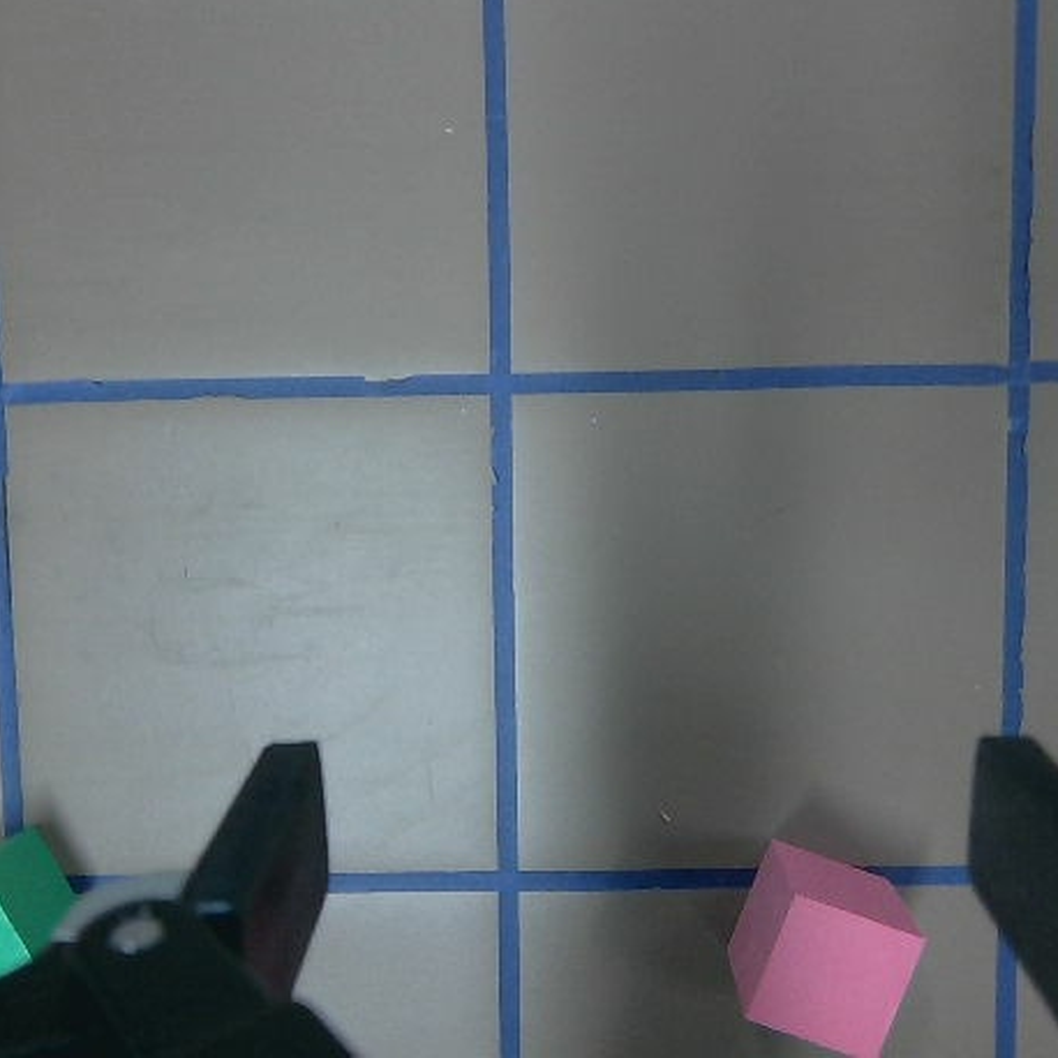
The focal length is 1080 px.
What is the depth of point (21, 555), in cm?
51.3
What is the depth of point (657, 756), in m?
0.52
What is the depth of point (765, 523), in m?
0.51
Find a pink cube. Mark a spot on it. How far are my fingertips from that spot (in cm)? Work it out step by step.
Where the fingertips would meet: at (646, 762), depth ~ 15.9 cm
Pink cube: at (830, 943), depth ~ 45.9 cm
Ahead = object depth - fingertip depth = 45.9 - 15.9 = 30.0 cm
Right of the fingertips ~ 10.0 cm
Down from the fingertips ~ 15.0 cm
Distance = sqrt(ahead**2 + right**2 + down**2) = sqrt(30.0**2 + 10.0**2 + 15.0**2) = 35.0 cm
